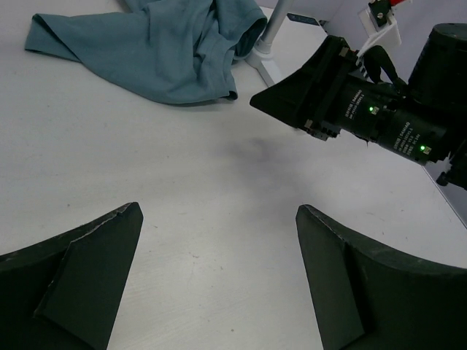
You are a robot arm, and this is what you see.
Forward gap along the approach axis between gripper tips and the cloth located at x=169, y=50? 33.0 centimeters ahead.
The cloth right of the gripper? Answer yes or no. no
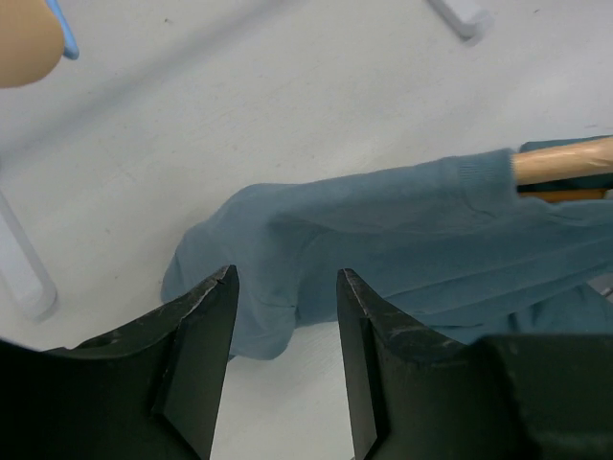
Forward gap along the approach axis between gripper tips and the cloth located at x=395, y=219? 4.1 centimeters ahead.
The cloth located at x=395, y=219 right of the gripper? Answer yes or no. yes
